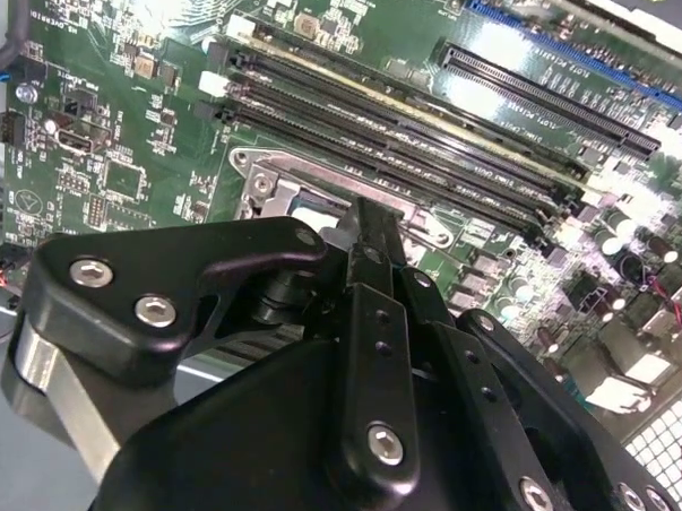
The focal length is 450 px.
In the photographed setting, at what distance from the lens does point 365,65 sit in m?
0.167

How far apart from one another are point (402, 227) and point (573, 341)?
11.3 cm

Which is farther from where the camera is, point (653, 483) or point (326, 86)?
point (326, 86)

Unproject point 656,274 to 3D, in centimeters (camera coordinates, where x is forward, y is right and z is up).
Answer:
(20.7, 14.7, -0.9)

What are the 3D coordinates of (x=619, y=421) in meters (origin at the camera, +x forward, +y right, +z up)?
(0.218, 0.136, -0.081)

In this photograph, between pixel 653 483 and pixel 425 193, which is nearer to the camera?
pixel 653 483

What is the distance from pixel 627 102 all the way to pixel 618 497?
0.494 ft

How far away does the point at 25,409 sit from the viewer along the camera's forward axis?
7.6cm

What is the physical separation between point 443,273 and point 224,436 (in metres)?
0.165

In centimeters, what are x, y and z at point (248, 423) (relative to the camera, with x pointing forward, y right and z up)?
(6.5, -1.3, -2.4)

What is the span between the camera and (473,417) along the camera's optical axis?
0.253 feet

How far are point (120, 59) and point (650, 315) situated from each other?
25.1 cm

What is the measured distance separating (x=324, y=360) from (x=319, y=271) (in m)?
0.031

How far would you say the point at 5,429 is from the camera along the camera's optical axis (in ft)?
0.608

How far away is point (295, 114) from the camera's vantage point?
0.174m

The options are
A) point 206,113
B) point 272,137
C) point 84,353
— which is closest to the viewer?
point 84,353

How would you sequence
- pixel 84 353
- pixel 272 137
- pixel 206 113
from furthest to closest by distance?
pixel 272 137
pixel 206 113
pixel 84 353

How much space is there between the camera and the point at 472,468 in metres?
0.072

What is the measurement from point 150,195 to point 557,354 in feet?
0.710

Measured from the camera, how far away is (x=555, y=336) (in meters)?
0.225

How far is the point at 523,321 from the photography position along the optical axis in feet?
0.740

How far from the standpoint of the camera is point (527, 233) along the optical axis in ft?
0.631

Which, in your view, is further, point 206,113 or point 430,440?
point 206,113
